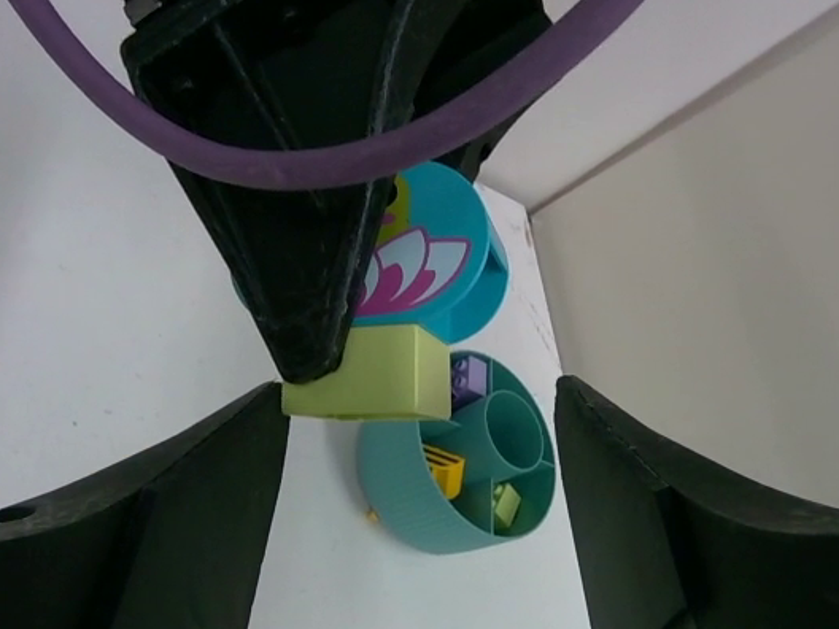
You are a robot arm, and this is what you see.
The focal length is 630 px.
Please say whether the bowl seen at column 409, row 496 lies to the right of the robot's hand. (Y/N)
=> N
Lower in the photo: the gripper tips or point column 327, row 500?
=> point column 327, row 500
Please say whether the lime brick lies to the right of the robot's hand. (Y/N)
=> N
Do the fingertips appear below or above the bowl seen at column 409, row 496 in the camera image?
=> above
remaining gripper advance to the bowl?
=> 102 mm
